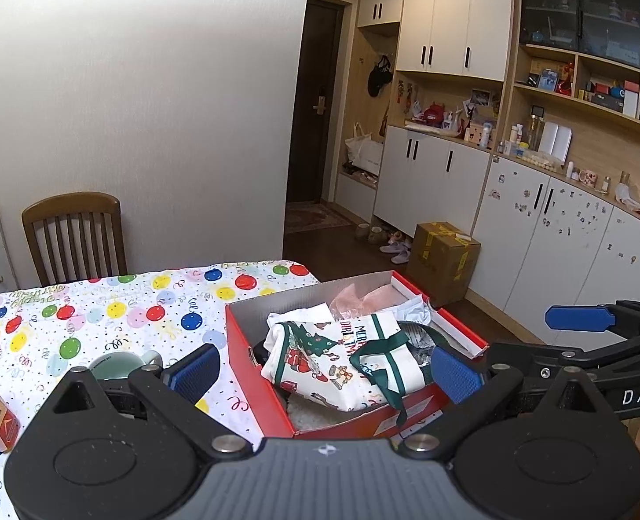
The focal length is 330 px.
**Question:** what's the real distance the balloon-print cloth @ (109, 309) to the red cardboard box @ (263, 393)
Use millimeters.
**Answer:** 387 mm

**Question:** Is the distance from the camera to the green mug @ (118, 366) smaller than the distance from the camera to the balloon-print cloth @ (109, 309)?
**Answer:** yep

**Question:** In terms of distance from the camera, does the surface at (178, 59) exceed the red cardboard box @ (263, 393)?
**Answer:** yep

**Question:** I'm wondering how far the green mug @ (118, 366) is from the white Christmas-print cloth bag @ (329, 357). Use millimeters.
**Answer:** 268 mm

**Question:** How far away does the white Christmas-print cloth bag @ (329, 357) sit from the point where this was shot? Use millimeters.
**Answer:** 349 mm

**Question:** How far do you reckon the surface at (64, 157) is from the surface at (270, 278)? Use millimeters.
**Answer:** 979 mm

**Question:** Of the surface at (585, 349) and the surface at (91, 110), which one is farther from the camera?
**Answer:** the surface at (585, 349)

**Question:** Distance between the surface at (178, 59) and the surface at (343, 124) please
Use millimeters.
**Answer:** 2230 mm

